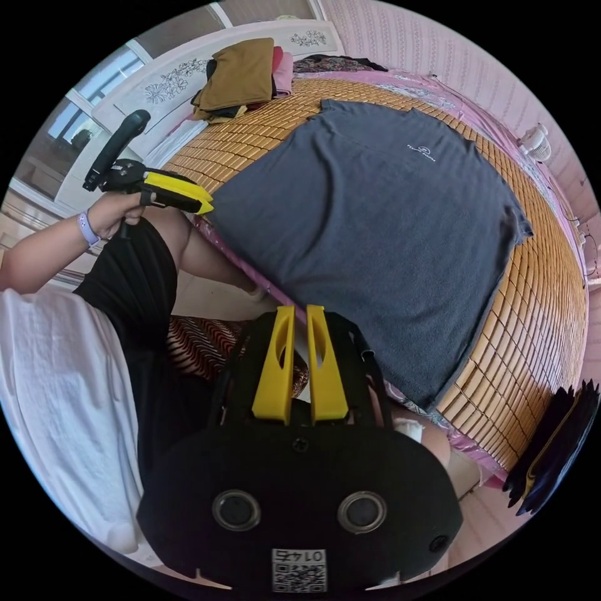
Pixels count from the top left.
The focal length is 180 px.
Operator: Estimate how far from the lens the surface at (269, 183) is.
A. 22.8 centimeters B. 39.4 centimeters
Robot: A
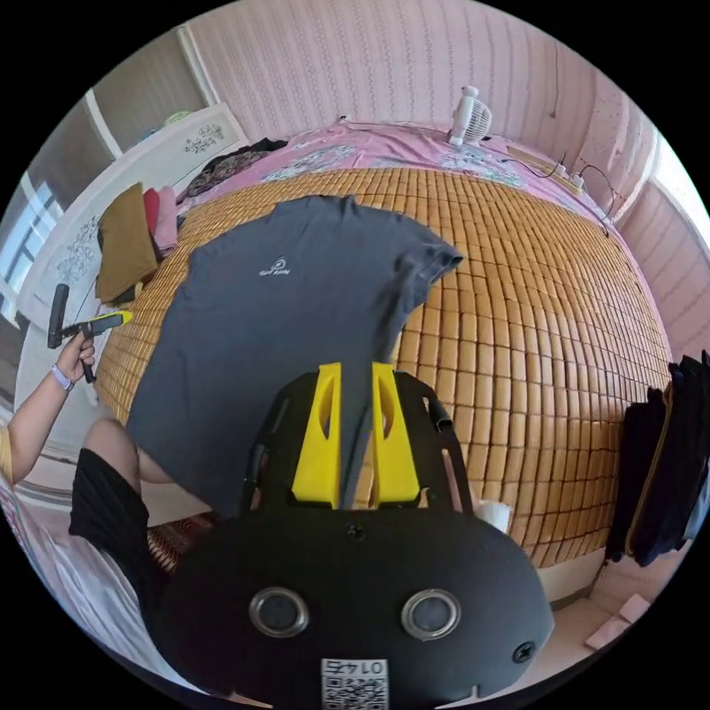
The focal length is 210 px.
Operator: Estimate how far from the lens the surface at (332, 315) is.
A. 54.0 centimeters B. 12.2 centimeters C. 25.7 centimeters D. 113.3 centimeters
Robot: C
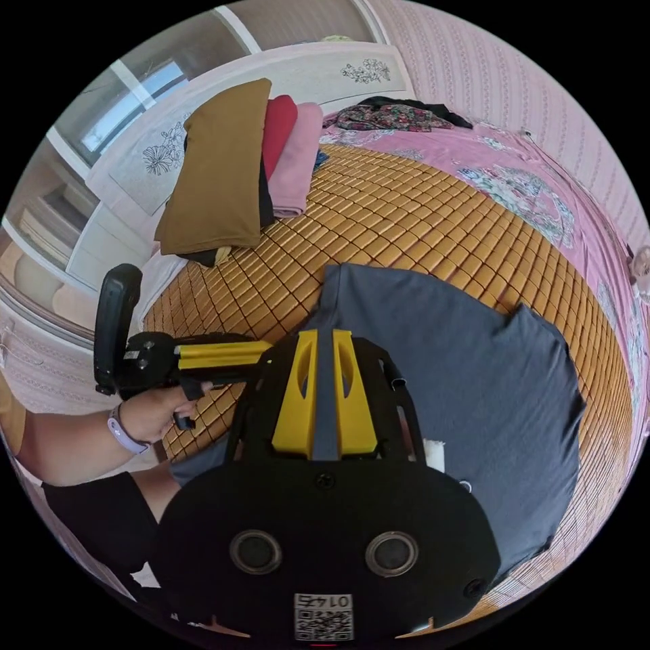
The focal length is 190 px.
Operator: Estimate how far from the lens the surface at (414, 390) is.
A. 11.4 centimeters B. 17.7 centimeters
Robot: B
